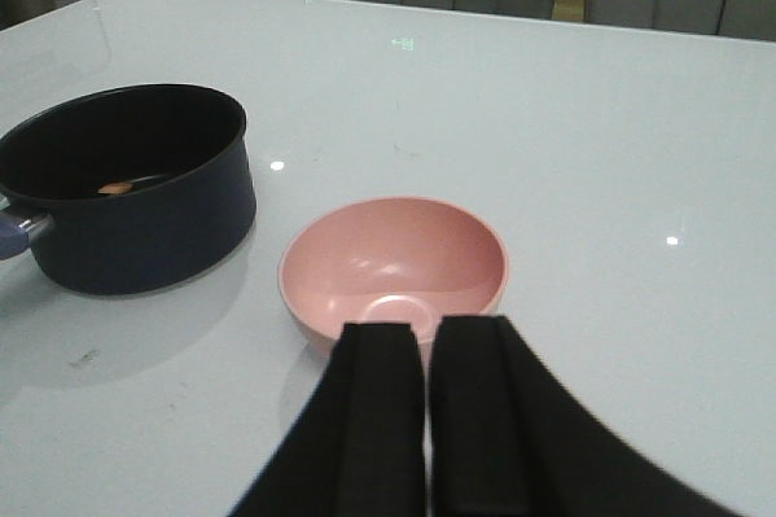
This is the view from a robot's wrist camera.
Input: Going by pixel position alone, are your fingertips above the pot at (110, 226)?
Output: No.
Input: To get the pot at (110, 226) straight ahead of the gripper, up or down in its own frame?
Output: Down.
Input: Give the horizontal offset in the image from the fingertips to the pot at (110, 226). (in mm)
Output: Left by 190 millimetres.
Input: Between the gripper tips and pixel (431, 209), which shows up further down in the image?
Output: The gripper tips.
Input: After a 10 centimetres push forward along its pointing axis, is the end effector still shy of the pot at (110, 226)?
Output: Yes.
